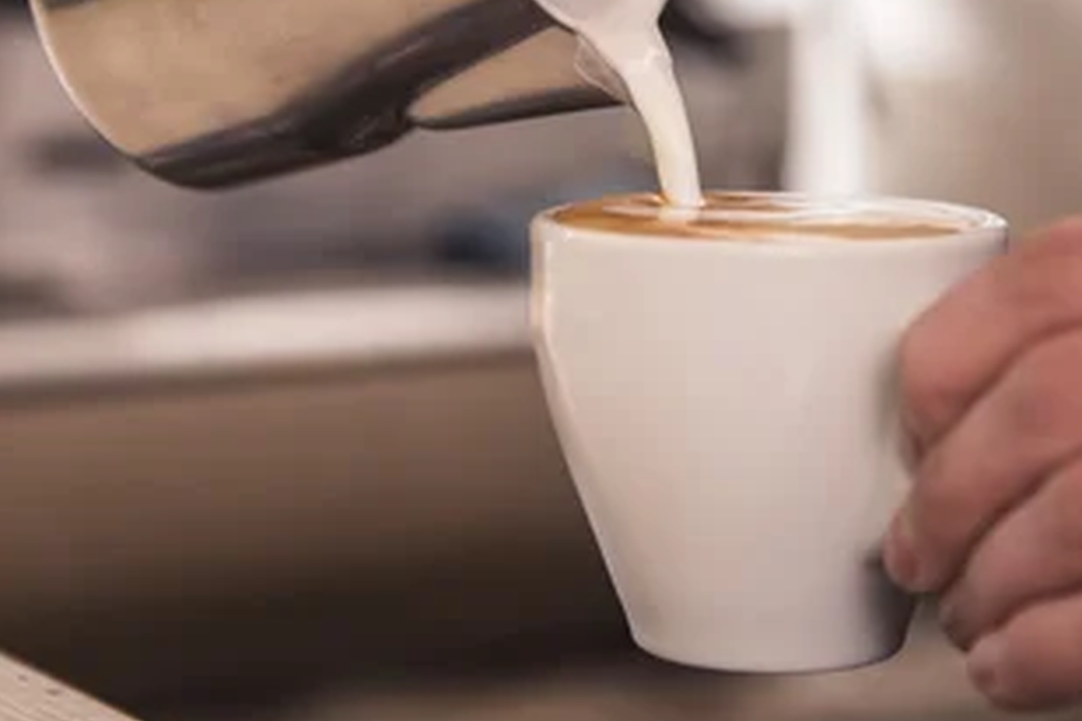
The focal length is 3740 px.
Input: Can I get the width of the white ceramic cup?
a) 2.5 cm
b) 4.3 cm
c) 7.4 cm
d) 1.4 cm
Output: c
Input: how long is the cup rim actually, not in the image
a) 14.2 cm
b) 7.5 cm
Output: b
Input: Find the depth of the cup rim.
a) 102.8 cm
b) 57.8 cm
Output: b
